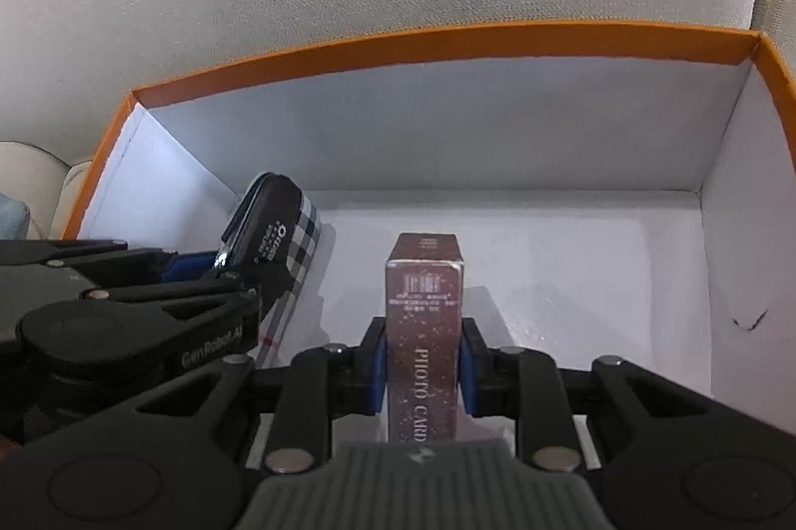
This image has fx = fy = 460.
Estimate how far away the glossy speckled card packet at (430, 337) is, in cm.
12.1
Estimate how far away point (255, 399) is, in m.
0.083
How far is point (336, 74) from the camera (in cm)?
15.9
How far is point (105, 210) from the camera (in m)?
0.168
